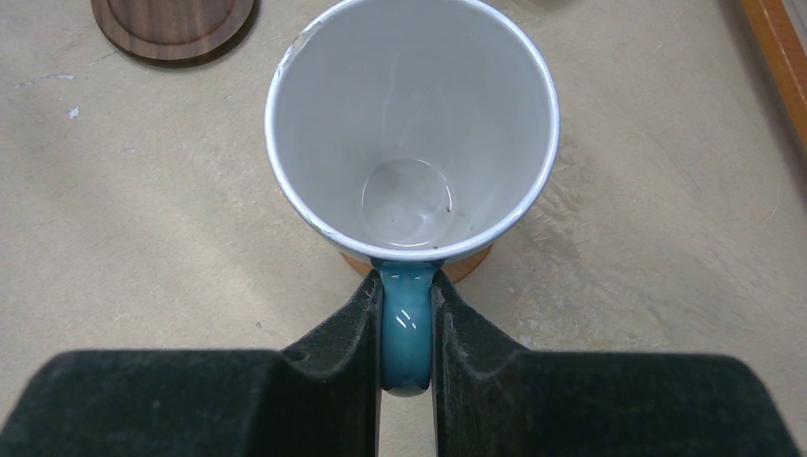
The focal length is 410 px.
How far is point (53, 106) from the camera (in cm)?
22.0
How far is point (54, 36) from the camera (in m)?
0.23
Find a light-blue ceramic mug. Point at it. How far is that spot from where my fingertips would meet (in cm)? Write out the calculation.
Where the fingertips would meet: pixel (406, 277), depth ≈ 15.0 cm
Light-blue ceramic mug: pixel (413, 116), depth ≈ 16.3 cm
Forward = object depth − fingertip depth = 16.3 − 15.0 = 1.3 cm
Right of the fingertips ≈ 0.3 cm
Down from the fingertips ≈ -6.2 cm
Total distance = √(forward² + right² + down²) = √(1.3² + 0.3² + (-6.2)²) = 6.3 cm
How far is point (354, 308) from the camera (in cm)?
10.4
